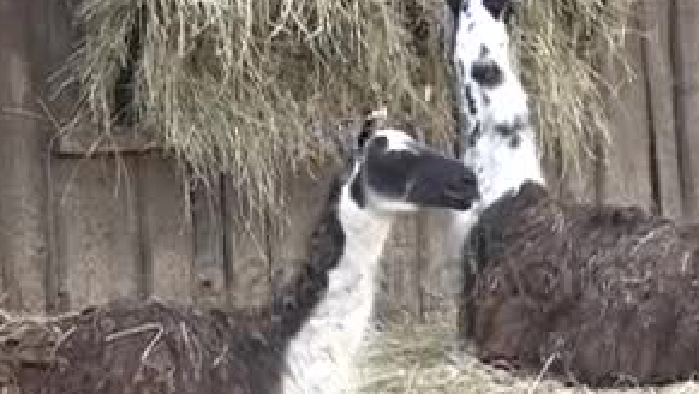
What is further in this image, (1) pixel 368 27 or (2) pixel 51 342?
(1) pixel 368 27

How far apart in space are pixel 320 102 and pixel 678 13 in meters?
1.61

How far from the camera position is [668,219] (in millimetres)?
9008

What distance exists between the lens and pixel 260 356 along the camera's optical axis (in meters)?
7.39

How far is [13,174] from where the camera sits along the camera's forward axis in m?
8.69

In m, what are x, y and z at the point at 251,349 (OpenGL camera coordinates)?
(-0.28, -0.43, -7.40)

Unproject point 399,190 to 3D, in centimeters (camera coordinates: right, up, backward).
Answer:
(15, 2, -756)

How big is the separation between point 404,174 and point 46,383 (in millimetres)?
1226

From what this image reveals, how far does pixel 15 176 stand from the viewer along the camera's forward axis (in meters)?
8.69

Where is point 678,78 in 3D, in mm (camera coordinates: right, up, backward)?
(1222, 441, -9569)

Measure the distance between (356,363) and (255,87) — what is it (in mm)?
1257

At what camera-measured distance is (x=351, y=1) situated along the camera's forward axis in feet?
28.3

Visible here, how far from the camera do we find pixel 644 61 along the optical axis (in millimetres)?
9462

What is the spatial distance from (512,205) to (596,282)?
57 cm

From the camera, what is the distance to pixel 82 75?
8490 millimetres

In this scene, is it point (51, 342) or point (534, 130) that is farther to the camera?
point (534, 130)

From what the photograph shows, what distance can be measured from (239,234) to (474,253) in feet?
2.75

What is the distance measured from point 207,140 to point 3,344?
59.9 inches

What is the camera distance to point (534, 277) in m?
8.40

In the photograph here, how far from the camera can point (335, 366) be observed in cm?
750

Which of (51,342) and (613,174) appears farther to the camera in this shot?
(613,174)
